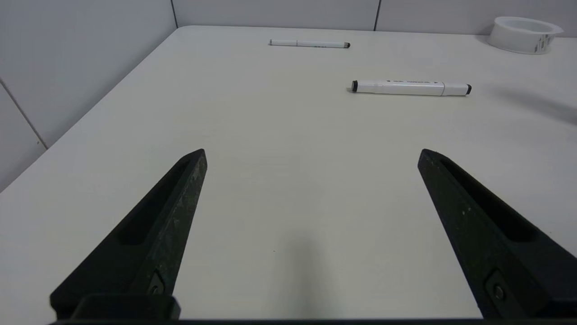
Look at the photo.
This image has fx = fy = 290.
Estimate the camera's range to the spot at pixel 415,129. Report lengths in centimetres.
~31.7 centimetres.

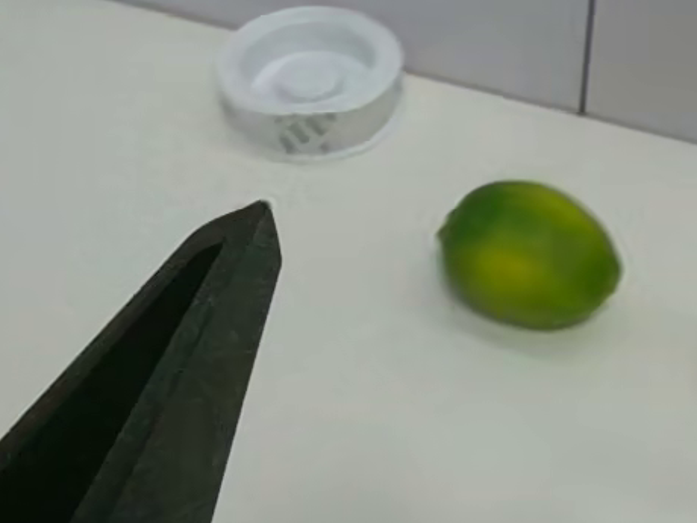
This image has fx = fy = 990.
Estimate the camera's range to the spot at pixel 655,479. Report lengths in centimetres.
~40.4 centimetres.

